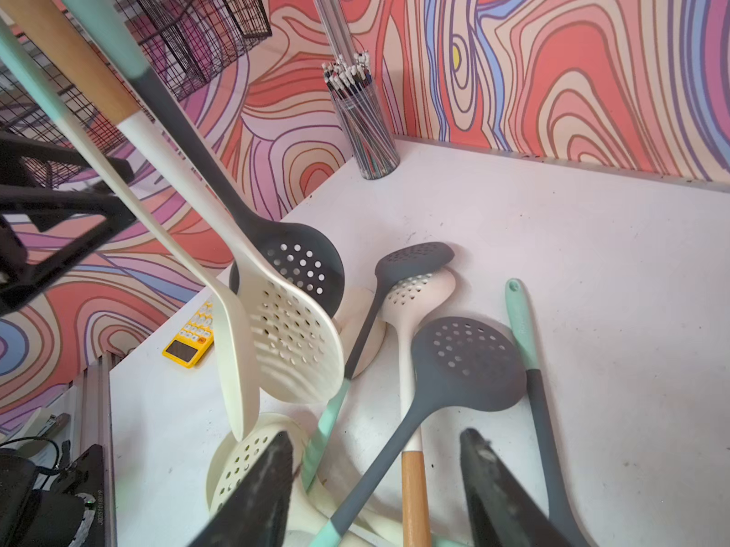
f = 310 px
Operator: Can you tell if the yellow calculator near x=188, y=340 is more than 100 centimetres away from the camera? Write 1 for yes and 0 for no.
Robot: 0
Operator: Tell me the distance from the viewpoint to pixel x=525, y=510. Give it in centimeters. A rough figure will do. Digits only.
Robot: 6
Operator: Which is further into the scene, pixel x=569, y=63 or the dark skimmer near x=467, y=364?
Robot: pixel x=569, y=63
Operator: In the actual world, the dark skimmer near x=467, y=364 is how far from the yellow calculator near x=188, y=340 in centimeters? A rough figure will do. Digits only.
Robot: 45
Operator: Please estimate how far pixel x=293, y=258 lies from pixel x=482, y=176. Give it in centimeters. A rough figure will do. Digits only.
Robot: 36
